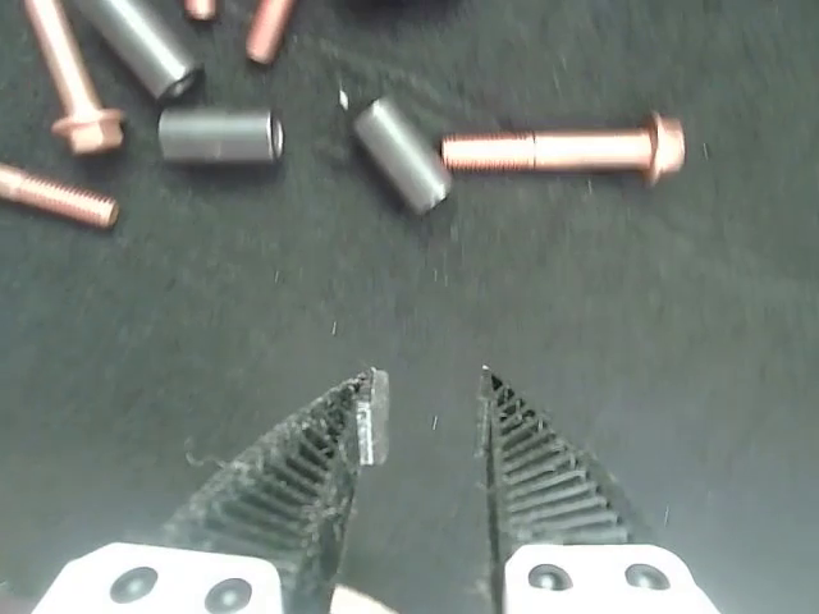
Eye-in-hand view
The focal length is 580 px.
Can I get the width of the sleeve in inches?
Roughly 0.7 inches.
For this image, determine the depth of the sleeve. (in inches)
Roughly 7.3 inches.
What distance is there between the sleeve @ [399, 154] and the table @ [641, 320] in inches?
Roughly 4.2 inches.
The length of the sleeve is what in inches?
Roughly 1.5 inches.
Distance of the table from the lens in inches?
Roughly 8.4 inches.
